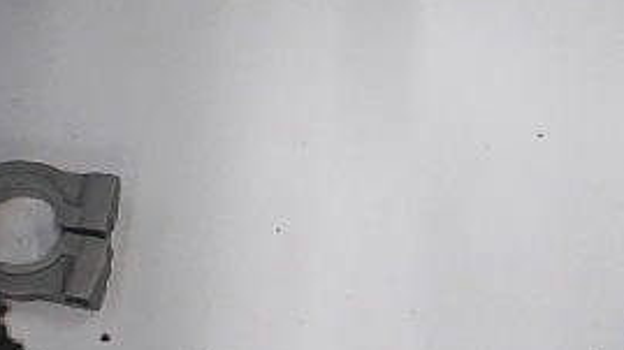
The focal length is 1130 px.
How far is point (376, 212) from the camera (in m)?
0.357
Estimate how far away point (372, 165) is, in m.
0.365
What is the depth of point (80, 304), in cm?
33.0
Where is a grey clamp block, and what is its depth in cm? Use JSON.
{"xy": [68, 274], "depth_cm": 32.7}
